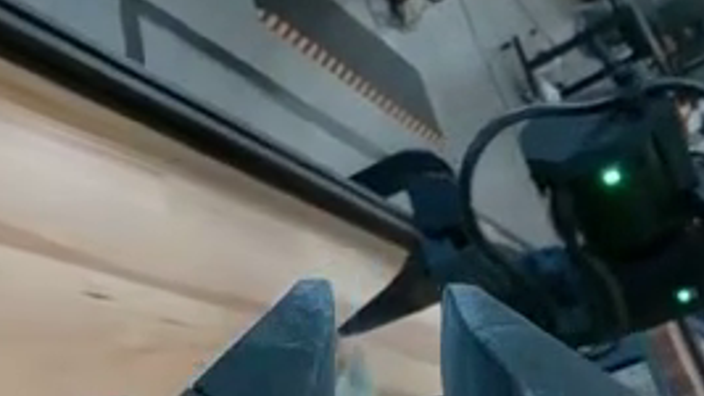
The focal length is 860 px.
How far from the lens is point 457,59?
4.438 meters

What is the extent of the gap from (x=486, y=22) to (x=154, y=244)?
15.596 feet

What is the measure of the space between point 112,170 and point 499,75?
4764 mm

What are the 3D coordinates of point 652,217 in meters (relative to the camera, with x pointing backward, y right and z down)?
(-0.428, 0.148, 0.010)

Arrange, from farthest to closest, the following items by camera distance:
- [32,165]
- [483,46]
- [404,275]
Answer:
[483,46], [404,275], [32,165]

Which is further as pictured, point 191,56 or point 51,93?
point 191,56

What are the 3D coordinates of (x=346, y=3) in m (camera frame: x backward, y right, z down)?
(-3.775, -0.028, -0.859)

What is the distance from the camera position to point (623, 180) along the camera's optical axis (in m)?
0.418

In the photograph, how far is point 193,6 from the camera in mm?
2564

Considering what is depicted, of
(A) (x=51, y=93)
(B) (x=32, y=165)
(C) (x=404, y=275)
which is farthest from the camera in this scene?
(C) (x=404, y=275)

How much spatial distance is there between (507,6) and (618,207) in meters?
4.625

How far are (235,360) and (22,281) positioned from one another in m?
0.275

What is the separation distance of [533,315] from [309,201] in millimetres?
183

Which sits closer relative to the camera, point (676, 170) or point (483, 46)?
point (676, 170)

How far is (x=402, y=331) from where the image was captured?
61.6cm

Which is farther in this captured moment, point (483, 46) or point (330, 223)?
point (483, 46)

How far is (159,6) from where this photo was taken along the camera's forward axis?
7.790 ft

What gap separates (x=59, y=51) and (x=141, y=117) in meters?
0.065

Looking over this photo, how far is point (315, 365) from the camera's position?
85mm

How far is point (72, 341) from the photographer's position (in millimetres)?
342

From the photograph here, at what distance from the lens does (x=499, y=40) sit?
5.102 m

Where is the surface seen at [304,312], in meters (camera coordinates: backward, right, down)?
(-0.101, -0.006, 0.013)

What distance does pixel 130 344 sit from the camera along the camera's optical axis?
37.0 centimetres
